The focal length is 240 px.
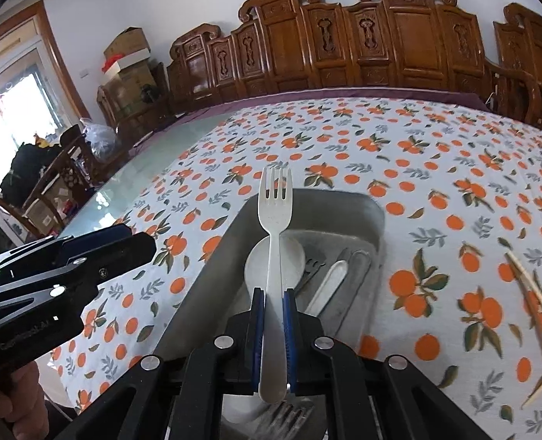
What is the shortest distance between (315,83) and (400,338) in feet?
4.243

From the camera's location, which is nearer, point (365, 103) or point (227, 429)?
point (227, 429)

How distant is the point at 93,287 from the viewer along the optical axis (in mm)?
90

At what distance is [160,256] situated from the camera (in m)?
0.290

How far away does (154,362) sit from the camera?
6.3 centimetres

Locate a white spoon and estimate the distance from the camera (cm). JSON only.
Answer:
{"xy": [294, 256], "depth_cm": 19.5}

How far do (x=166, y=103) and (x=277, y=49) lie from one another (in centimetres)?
104.6

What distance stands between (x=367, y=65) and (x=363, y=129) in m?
0.878

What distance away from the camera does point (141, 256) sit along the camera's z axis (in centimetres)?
12.1

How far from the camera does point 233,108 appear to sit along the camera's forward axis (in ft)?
4.101

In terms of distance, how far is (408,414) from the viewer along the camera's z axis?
0.039m

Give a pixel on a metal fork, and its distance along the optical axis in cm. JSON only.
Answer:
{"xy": [280, 421], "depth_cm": 12.1}

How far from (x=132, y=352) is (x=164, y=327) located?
5.0 cm

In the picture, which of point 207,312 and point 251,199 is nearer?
point 207,312

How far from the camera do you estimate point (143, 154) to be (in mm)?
741

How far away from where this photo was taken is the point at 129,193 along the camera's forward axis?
50.9 centimetres

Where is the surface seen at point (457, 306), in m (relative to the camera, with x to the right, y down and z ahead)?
(0.150, 0.066, 0.138)

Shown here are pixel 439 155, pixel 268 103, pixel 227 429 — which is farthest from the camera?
pixel 268 103

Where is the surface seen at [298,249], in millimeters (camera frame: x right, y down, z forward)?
(23, 24, 196)
